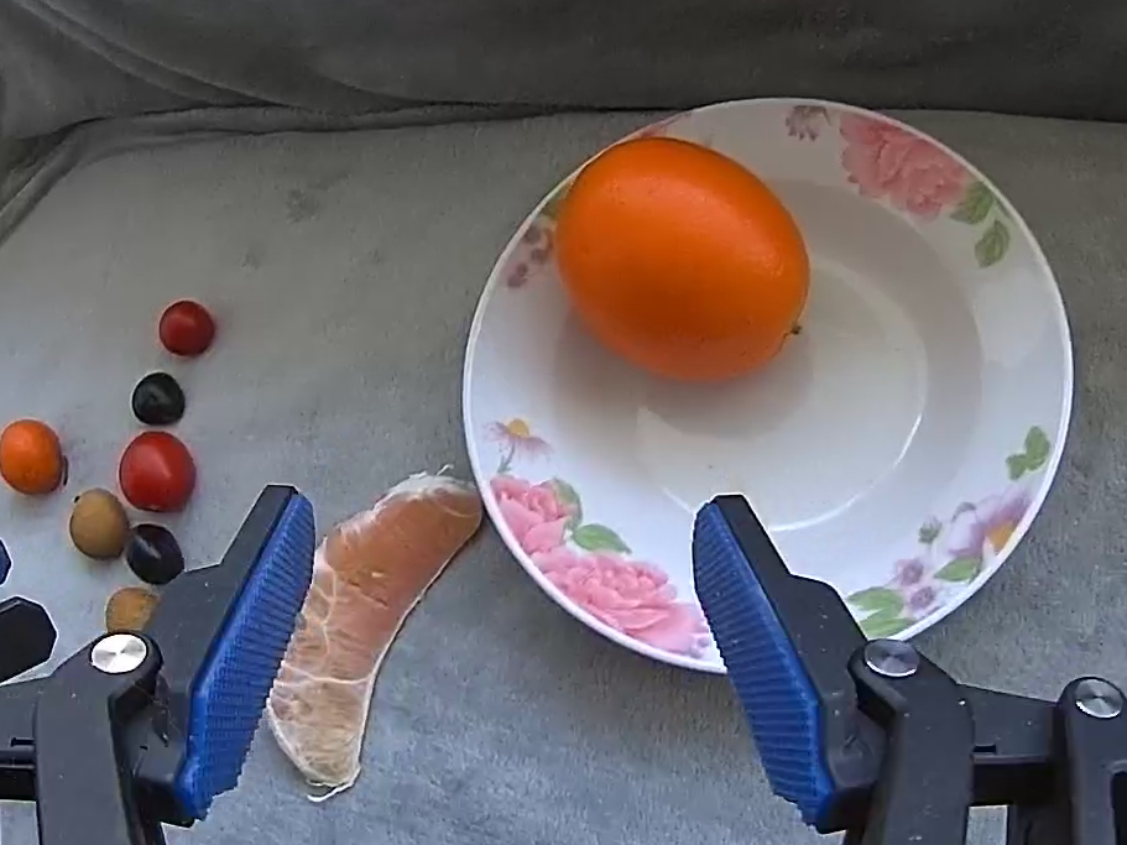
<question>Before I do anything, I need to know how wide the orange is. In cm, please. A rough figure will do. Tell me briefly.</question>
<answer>About 7 cm.</answer>
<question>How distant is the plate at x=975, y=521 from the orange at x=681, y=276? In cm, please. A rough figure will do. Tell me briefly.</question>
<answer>Somewhere around 10 cm.</answer>
